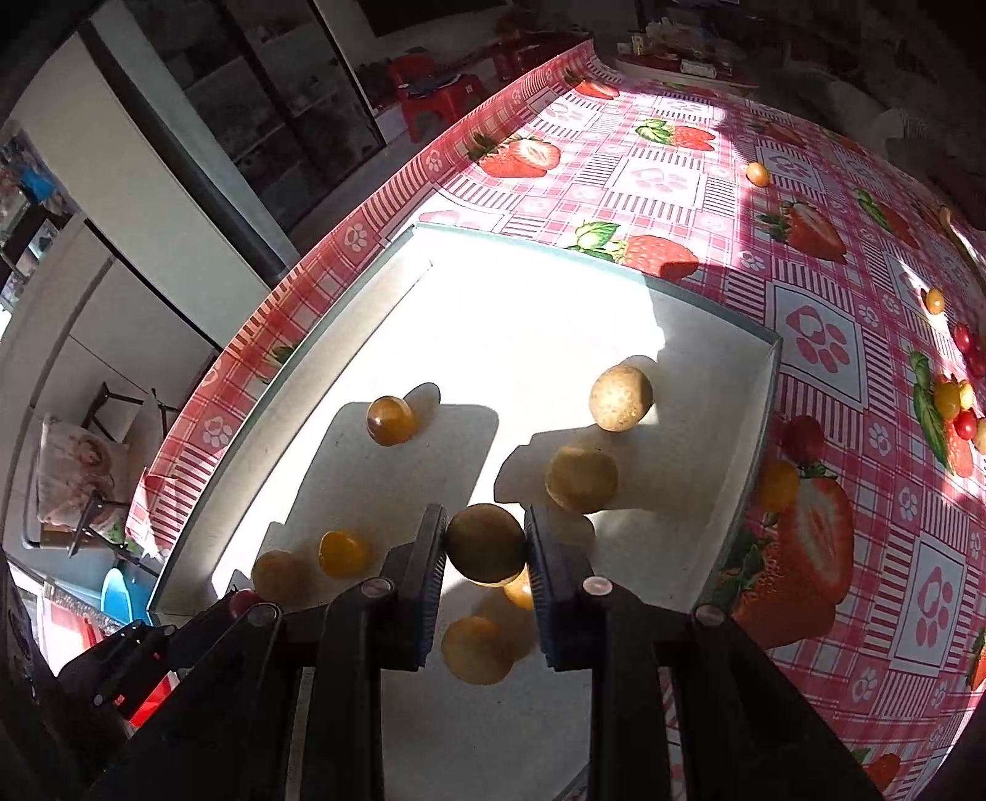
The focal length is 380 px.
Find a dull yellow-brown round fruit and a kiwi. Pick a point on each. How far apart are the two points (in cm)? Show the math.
Dull yellow-brown round fruit: at (580, 477), depth ≈ 12.9 cm
Kiwi: at (621, 396), depth ≈ 14.1 cm
Offset in the image plane ≈ 3.5 cm
Depth offset = 14.1 - 12.9 = 1.2 cm
Total distance = sqrt(offset in the image plane^2 + depth offset^2) = sqrt(3.5^2 + 1.2^2) = 3.7 cm
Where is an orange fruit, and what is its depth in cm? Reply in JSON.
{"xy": [778, 477], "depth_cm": 11.4}
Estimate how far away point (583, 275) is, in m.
0.17
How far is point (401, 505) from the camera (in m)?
0.16
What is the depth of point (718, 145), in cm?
24.6
